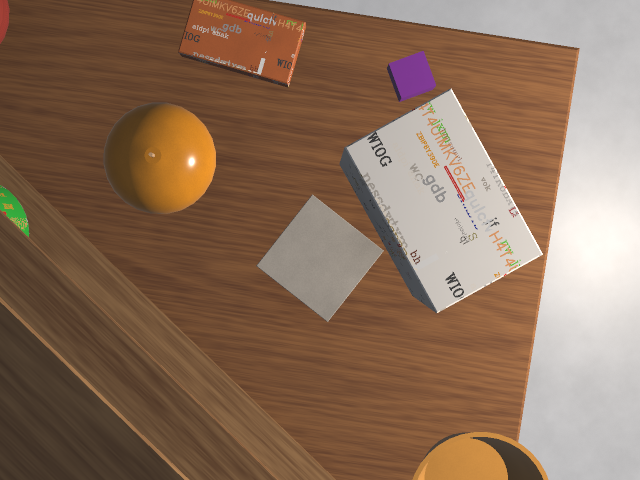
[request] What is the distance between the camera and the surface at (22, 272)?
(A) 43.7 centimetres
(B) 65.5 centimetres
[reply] B
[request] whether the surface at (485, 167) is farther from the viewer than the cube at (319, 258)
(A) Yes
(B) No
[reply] B
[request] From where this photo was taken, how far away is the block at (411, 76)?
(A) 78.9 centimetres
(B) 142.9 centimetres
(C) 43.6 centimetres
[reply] A
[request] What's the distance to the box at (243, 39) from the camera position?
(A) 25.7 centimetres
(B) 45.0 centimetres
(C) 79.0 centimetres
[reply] C
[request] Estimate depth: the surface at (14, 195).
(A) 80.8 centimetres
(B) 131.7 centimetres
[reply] A
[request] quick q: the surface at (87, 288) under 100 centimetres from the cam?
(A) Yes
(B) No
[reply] A
